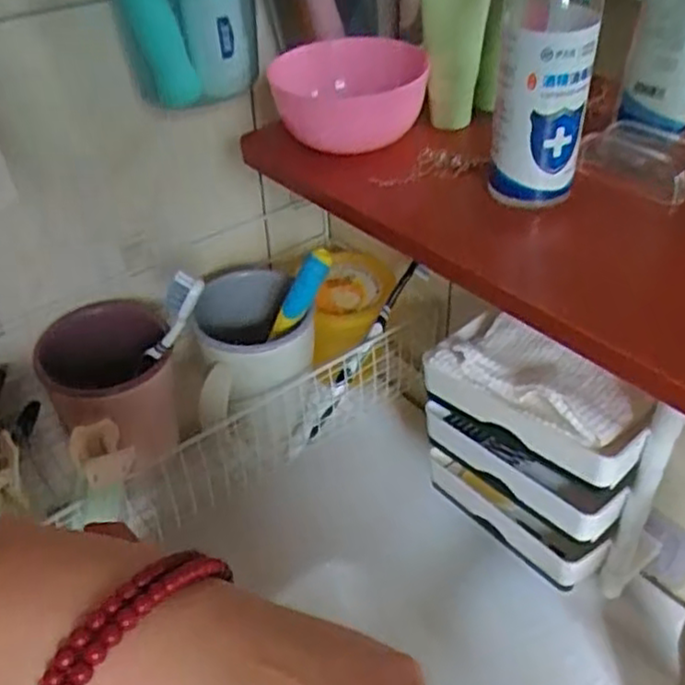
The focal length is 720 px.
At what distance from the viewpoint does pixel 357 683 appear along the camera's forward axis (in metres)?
0.174

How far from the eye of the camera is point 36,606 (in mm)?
178

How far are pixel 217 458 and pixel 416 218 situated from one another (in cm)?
23.0

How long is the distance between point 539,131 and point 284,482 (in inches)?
12.47

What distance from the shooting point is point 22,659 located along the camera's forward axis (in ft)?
0.569

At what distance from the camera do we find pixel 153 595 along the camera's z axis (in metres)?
0.178

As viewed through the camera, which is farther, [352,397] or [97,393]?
[352,397]

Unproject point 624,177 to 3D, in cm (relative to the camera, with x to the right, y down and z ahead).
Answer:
(14.0, -8.2, 35.5)

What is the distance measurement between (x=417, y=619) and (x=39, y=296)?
33.1 cm

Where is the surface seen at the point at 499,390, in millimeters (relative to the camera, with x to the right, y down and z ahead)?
(85, 26, 391)

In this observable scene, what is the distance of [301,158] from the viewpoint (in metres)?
0.387

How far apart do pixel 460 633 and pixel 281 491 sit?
0.157 metres

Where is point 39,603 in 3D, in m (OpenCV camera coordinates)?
(-0.075, 0.065, 0.179)

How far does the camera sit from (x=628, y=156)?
35.7 cm

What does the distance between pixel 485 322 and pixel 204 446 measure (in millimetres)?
209

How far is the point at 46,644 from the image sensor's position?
173mm

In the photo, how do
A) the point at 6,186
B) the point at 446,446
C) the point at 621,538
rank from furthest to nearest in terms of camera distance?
the point at 446,446
the point at 621,538
the point at 6,186

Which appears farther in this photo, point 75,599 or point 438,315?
point 438,315

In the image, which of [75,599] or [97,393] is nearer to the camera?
[75,599]

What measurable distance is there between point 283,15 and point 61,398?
24.7 centimetres

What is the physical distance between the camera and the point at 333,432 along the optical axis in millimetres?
523

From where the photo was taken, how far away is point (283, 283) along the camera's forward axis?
494 millimetres

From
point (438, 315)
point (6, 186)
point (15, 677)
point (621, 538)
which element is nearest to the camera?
point (15, 677)
